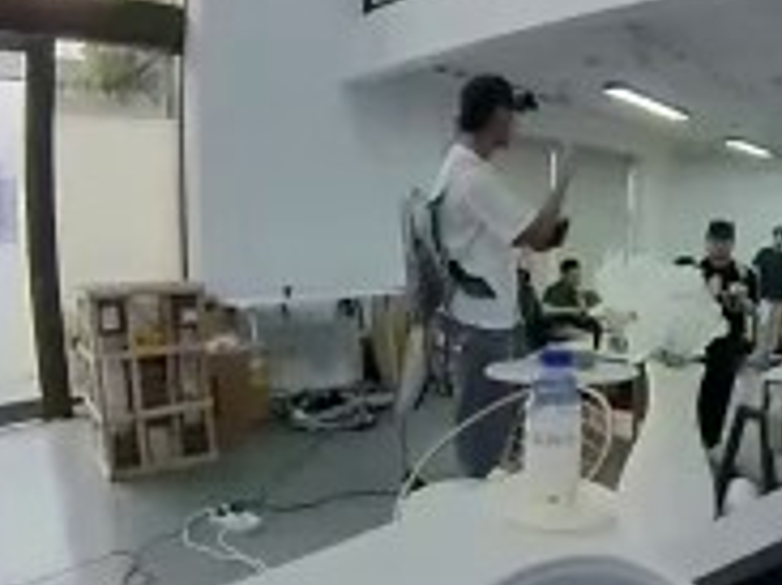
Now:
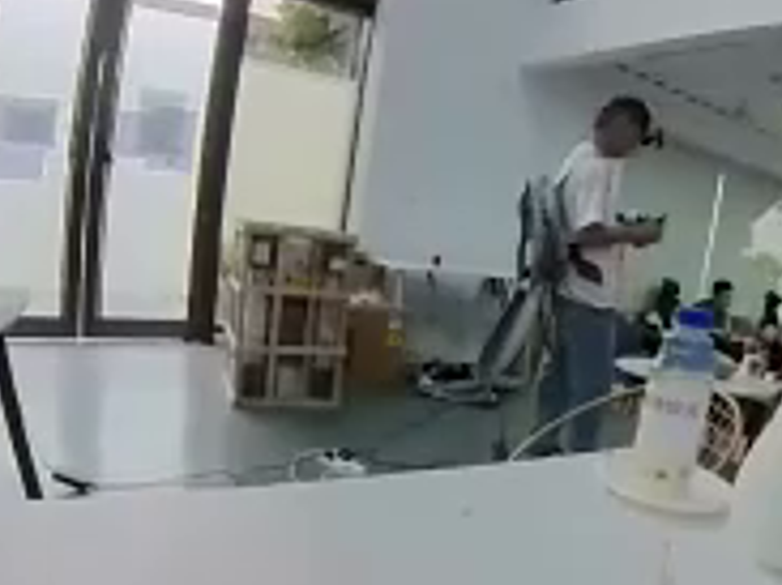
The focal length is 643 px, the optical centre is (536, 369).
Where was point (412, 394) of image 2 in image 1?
[287, 431]
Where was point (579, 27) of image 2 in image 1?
[392, 36]
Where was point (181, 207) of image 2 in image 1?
[15, 281]
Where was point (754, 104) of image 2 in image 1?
[574, 88]
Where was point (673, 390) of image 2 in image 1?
[549, 426]
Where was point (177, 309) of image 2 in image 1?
[30, 389]
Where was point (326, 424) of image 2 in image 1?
[209, 480]
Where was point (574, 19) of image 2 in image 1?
[387, 28]
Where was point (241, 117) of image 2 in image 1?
[61, 177]
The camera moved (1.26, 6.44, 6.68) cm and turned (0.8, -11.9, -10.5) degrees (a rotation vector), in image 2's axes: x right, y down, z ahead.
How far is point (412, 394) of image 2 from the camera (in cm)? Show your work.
Match in image 1: (287, 431)
Lens distortion: too large to triangulate
Depth by eye ~ 366.9 cm
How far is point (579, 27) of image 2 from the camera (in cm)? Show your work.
Match in image 1: (392, 36)
Lens distortion: too large to triangulate
Depth by eye ~ 421.8 cm
